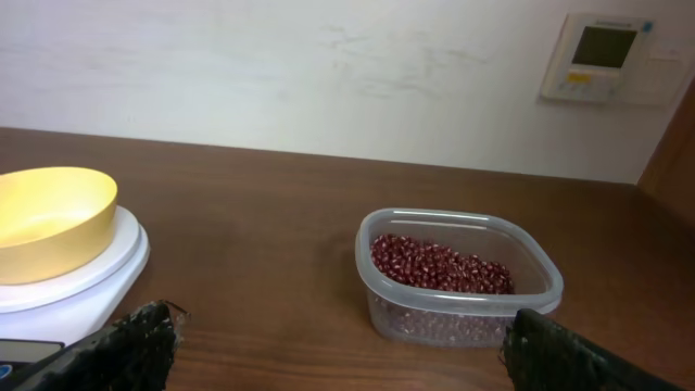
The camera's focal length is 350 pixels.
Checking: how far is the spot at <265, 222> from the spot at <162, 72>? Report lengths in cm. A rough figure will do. Roughly 33 centimeters.
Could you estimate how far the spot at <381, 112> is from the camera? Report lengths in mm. Roughly 589 millimeters.
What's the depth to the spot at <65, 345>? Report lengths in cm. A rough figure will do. Roughly 24 centimeters.
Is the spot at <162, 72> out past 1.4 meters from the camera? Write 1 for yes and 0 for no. 0
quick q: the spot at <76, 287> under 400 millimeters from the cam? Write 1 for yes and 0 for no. 1
